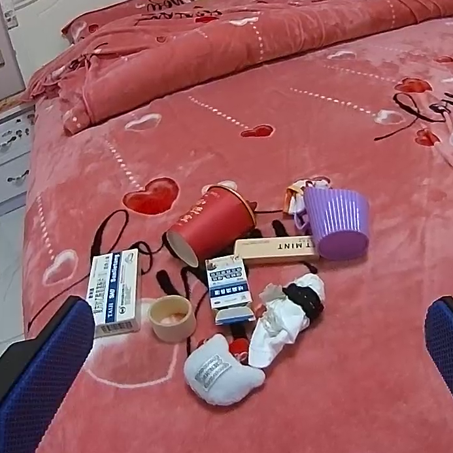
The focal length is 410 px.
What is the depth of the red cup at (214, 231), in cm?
43.3
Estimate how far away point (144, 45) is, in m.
1.14
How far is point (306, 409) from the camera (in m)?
0.27
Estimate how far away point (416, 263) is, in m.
0.38
